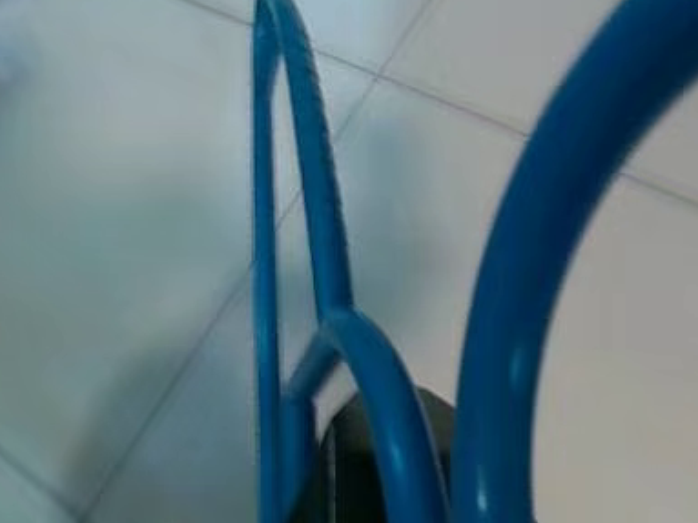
The camera depth at point (166, 257) is 0.840m.
In this photo, of point (8, 420) and point (611, 35), the more distant one is point (8, 420).
In this image, the depth of point (82, 179) is roughly 0.900m.
Point (538, 343) is at a depth of 0.062m.
